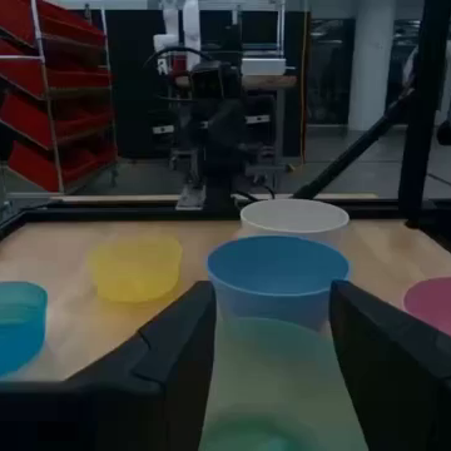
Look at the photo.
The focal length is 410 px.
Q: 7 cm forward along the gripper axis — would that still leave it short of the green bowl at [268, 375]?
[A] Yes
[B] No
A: [A]
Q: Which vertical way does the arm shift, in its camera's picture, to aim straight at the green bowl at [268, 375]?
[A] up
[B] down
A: [B]
